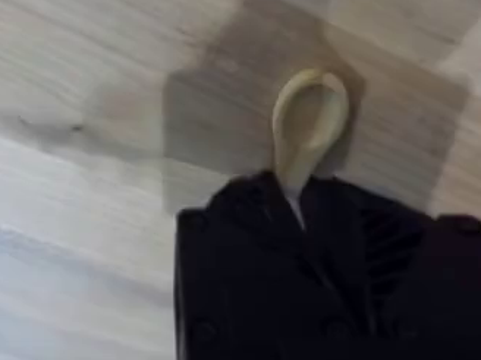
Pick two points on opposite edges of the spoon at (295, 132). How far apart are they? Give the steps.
Actual span ~ 2.4 cm
Edge pixels: (271, 120), (327, 150)
Apparent span = sqrt((327 - 271)**2 + (150 - 120)**2) = 64 px
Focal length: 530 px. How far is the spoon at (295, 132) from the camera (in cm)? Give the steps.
Distance = focal length * actual span / apparent span = 530 * 2.4 / 64 = 19.9 cm
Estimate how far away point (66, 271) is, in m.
0.24
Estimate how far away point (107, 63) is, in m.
0.18
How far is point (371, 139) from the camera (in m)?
0.20
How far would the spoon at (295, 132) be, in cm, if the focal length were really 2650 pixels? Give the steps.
Distance = focal length * actual span / apparent span = 2650 * 2.4 / 64 = 99.4 cm
